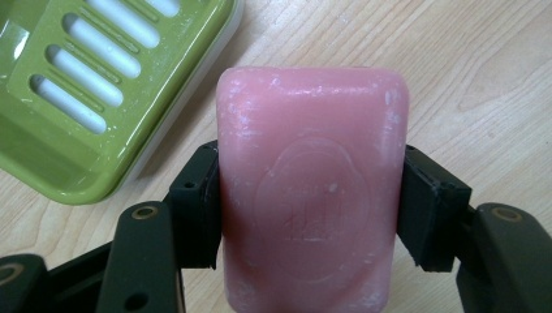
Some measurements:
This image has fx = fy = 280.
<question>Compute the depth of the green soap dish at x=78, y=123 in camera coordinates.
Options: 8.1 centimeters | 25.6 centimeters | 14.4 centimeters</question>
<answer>14.4 centimeters</answer>
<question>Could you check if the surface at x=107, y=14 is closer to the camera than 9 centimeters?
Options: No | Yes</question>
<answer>No</answer>
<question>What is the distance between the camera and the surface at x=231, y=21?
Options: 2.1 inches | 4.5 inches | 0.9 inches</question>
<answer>4.5 inches</answer>
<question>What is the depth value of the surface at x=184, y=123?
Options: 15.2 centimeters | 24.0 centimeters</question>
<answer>15.2 centimeters</answer>
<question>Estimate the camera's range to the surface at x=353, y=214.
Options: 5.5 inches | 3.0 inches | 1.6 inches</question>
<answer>3.0 inches</answer>
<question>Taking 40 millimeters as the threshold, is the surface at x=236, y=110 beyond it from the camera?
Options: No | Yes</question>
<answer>Yes</answer>
